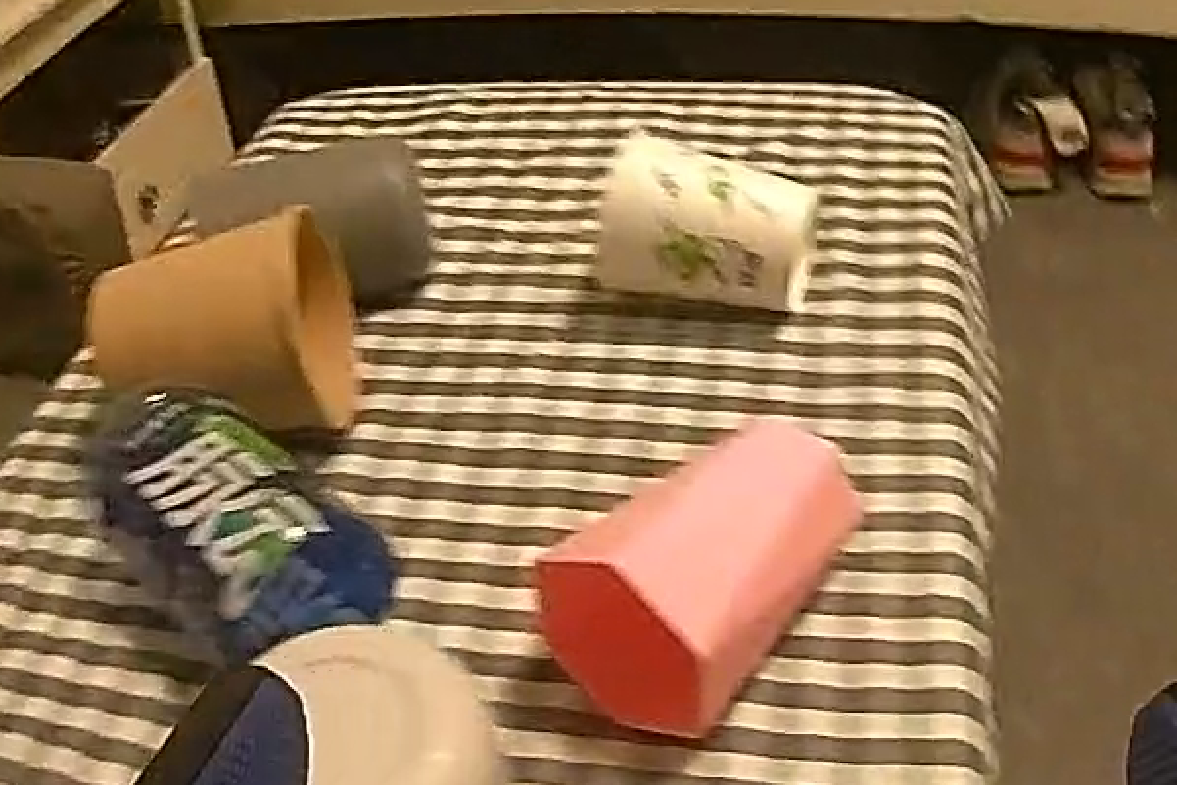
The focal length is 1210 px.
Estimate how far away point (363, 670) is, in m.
0.249
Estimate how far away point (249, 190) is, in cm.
47.7
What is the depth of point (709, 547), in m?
0.330
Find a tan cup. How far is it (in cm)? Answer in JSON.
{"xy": [235, 318], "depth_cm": 40.5}
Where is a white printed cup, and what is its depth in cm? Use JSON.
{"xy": [706, 224], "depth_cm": 47.0}
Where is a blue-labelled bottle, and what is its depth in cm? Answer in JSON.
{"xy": [235, 543], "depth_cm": 32.6}
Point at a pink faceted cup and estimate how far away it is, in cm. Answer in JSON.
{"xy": [696, 572], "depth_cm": 32.3}
